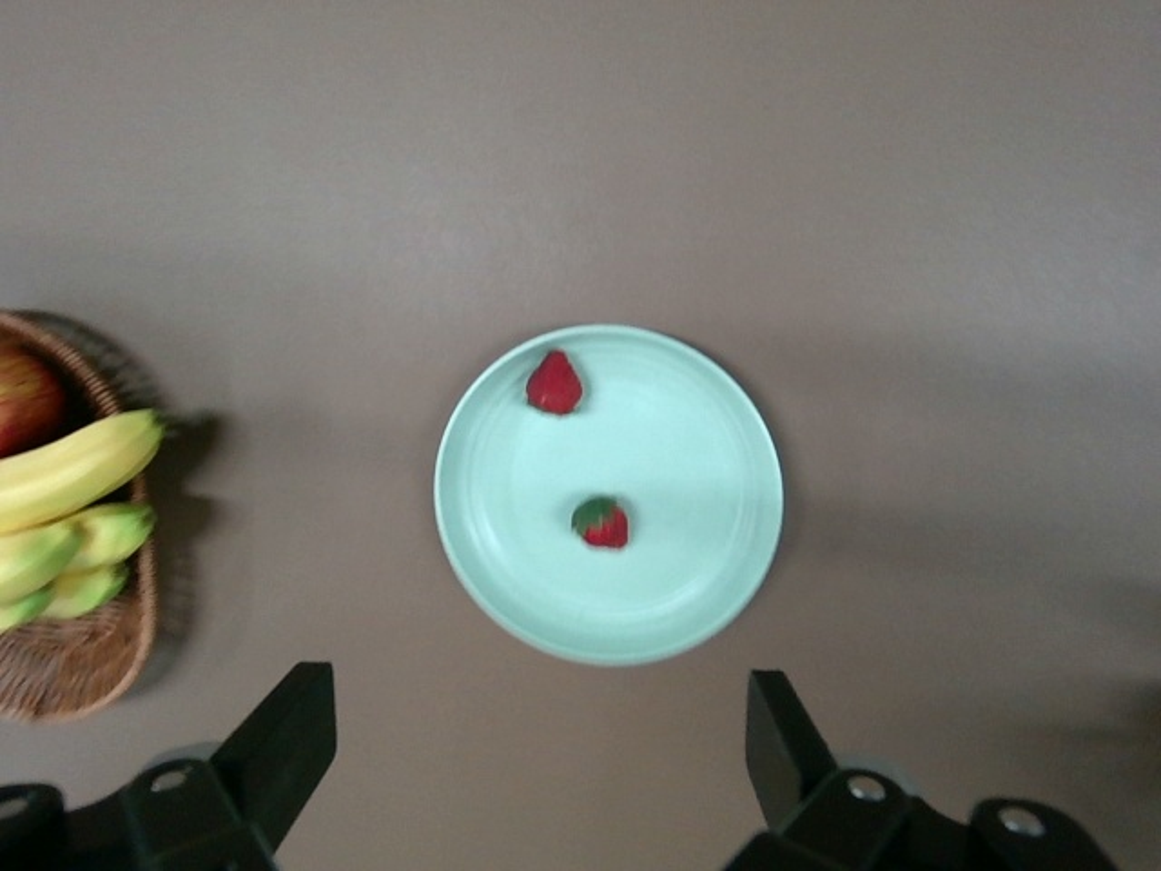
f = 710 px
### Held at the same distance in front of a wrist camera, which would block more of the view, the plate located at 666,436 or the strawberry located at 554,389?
the plate

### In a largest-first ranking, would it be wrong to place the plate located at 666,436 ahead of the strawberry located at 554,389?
no

